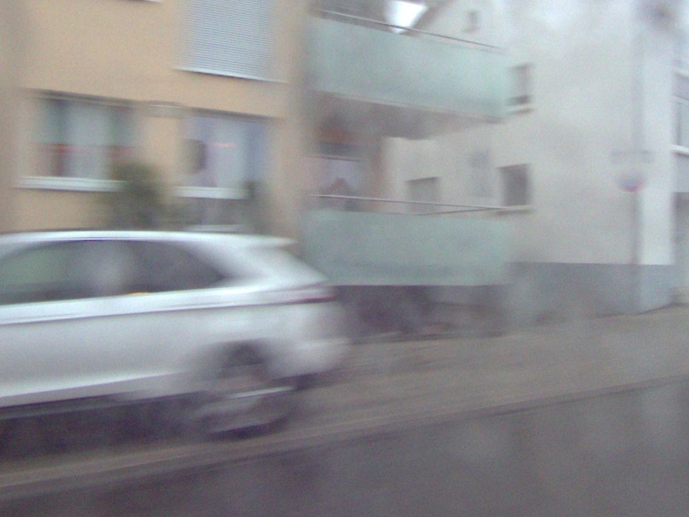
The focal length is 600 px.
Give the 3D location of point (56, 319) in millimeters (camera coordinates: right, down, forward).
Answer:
(-2061, 416, 4476)

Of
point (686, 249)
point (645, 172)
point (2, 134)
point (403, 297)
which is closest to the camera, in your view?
point (2, 134)

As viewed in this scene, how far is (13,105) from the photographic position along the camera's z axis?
27.4 ft

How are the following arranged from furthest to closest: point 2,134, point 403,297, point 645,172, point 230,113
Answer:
1. point 645,172
2. point 403,297
3. point 230,113
4. point 2,134

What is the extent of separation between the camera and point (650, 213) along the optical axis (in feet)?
48.2

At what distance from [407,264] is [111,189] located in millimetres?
4592

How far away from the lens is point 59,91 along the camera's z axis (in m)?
8.77

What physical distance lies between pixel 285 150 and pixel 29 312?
5865 mm

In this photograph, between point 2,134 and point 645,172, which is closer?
point 2,134

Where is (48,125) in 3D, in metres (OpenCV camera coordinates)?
(-4.13, -1.79, 8.66)

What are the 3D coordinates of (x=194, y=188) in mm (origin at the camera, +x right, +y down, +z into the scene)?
(-2317, -1048, 9470)

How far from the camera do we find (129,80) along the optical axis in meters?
8.91

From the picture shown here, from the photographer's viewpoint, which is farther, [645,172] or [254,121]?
[645,172]

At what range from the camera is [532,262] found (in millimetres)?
16339

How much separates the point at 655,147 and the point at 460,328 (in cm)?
869

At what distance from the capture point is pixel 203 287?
4945mm

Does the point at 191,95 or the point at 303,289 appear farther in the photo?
the point at 191,95

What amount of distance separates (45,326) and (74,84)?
5.32 meters

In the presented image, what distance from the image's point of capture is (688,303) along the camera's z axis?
14.7 m

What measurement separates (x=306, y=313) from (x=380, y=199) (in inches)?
276

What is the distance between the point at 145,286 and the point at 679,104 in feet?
52.3

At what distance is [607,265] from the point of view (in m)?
14.4

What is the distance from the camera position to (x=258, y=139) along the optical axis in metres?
9.84
